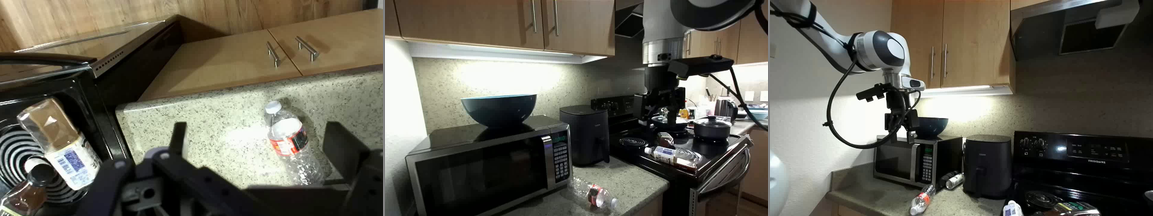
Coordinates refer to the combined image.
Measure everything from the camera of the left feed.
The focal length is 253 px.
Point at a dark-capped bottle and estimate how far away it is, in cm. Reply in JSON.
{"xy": [22, 201], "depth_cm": 48.3}
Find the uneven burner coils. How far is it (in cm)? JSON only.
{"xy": [7, 151], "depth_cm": 50.7}
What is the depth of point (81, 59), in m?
0.495
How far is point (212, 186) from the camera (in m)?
0.089
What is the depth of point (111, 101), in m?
0.520
